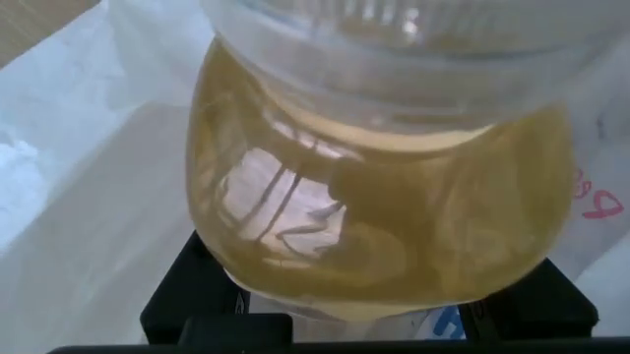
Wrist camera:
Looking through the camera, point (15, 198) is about 23.2 centimeters away.
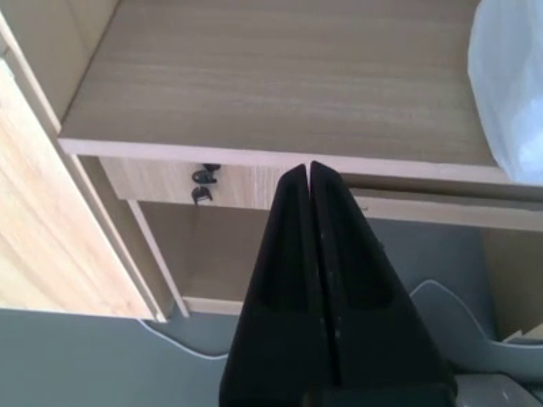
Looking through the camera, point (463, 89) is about 57.5 centimeters away.
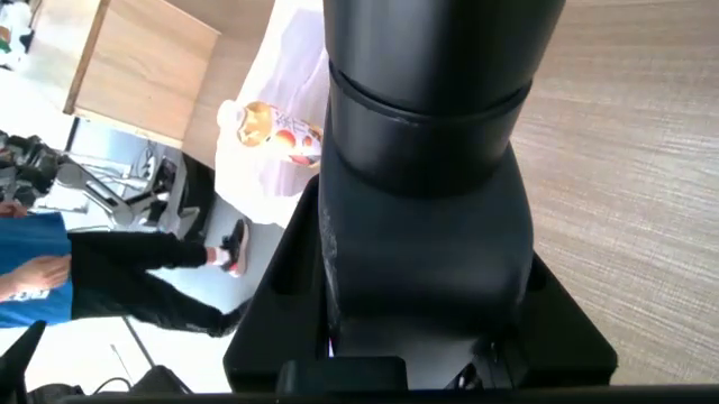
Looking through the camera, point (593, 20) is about 41.1 centimeters away.
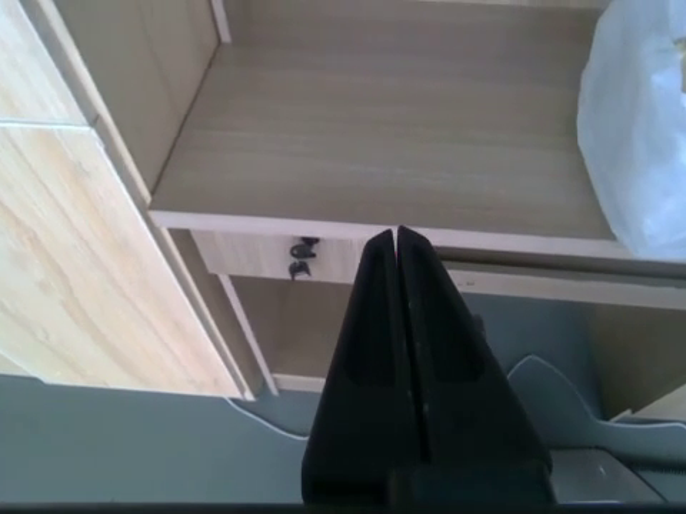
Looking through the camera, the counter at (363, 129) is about 59.6 centimeters away.
